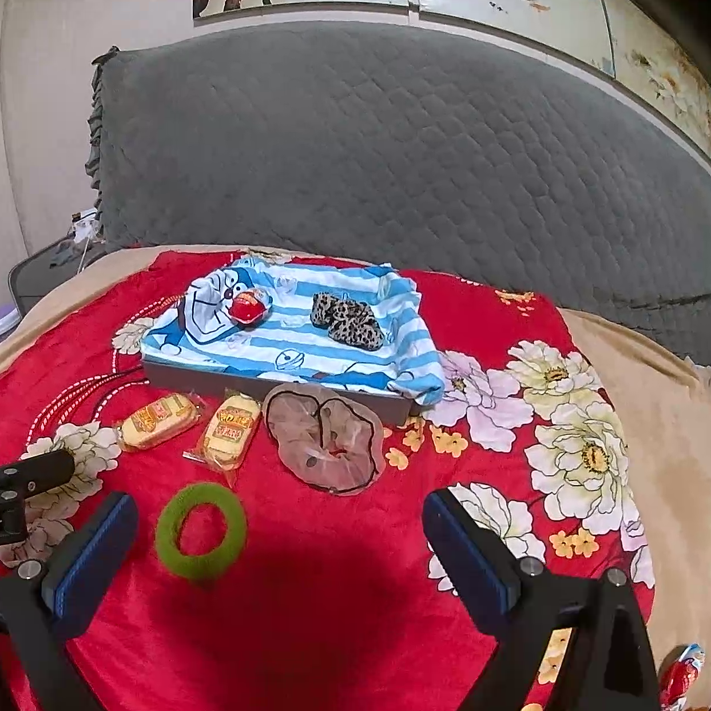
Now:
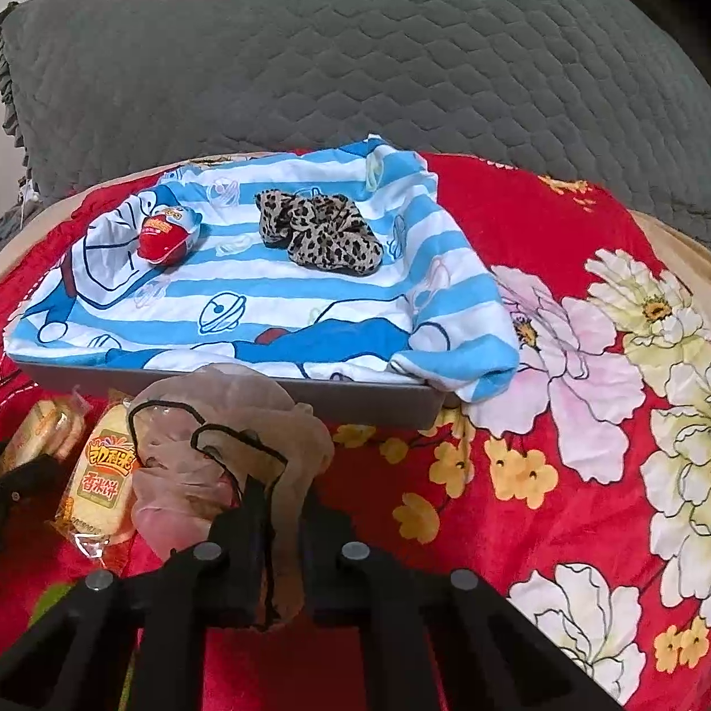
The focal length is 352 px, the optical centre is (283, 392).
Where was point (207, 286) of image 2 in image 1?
[278, 344]
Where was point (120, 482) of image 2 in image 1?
[242, 431]
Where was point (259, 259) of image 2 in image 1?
[310, 333]
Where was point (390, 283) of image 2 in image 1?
[386, 356]
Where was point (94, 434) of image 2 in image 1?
[222, 408]
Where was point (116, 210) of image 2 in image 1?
[209, 278]
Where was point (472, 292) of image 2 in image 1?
[427, 358]
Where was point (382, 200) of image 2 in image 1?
[386, 306]
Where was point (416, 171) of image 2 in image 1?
[409, 291]
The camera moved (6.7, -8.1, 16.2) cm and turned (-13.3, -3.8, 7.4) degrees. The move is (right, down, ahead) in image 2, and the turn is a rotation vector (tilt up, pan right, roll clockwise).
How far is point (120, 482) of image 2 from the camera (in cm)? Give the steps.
Same point in image 1: (242, 431)
Lens distortion: too large to triangulate
Estimated depth ~ 16.1 cm
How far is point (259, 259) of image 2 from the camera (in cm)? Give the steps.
Same point in image 1: (310, 333)
Lens distortion: small
Without the rotation = (310, 333) rotated by (13.3, 3.8, -7.4) degrees = (322, 238)
Shift in x = 322 - 259 = 63 px
Pixels from centre = 322 - 283 = 39 px
Depth = (focal length * move right - pixels from centre * move ahead) / shift = (352 * 6.7 - 39 * 16.2) / 63 = (2358.4 - 631.8) / 63 = 1726.6 / 63 = 27.4 cm
